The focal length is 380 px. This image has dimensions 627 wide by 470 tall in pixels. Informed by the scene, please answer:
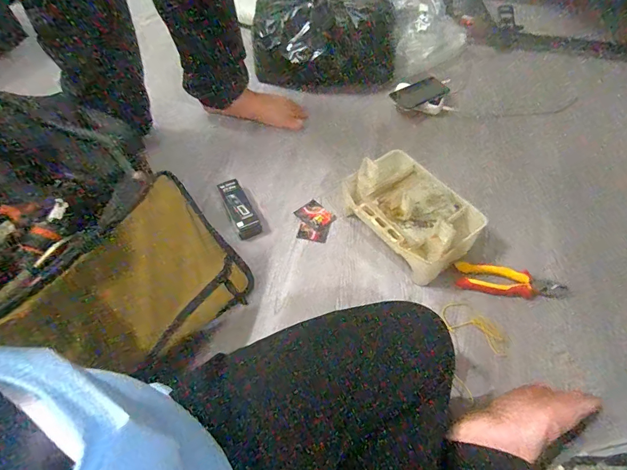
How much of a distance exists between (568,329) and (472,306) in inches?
6.32

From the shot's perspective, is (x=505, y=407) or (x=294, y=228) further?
(x=294, y=228)

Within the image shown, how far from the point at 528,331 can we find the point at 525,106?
62.9 cm

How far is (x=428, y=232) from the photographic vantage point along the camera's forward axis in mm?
661

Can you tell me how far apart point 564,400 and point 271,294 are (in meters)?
0.486

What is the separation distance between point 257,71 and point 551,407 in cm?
94.9

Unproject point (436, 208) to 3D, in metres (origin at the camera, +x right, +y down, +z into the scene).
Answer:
(0.232, -0.051, 0.707)

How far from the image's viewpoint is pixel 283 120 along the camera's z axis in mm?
957

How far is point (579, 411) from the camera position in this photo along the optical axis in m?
0.494

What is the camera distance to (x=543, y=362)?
1.947 feet

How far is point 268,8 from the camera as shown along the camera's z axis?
1004mm

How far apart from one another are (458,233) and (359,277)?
0.196 m

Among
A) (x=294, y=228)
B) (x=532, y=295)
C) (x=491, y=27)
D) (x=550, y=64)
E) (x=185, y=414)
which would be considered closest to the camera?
(x=185, y=414)

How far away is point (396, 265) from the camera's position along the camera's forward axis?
70.0 centimetres

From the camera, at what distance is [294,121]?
3.140 feet

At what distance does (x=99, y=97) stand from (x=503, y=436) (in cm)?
75.6

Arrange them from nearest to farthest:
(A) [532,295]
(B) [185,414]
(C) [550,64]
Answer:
(B) [185,414], (A) [532,295], (C) [550,64]

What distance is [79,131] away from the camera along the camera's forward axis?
609 mm

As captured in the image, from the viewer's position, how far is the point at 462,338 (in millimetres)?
625

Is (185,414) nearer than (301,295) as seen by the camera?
Yes

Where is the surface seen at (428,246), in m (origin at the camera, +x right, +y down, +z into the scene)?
(0.201, 0.021, 0.655)

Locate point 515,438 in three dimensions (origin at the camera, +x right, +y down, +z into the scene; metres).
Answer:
(0.266, 0.269, 0.484)

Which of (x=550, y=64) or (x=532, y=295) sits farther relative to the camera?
(x=550, y=64)
